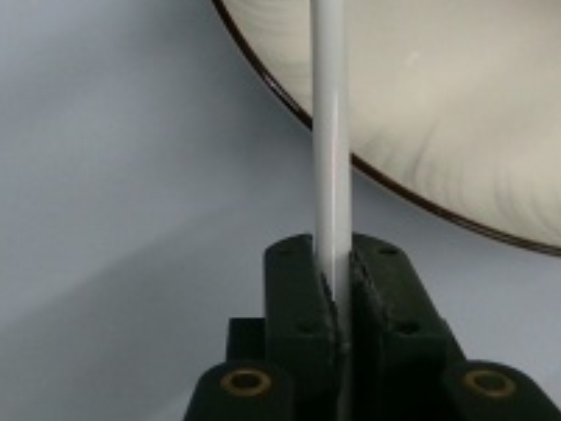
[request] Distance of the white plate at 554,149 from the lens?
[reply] It's about 0.146 meters away.
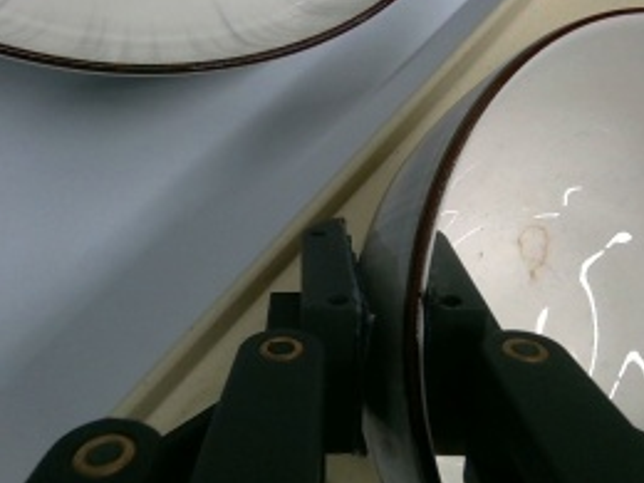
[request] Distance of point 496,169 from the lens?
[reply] It's about 0.140 meters away.
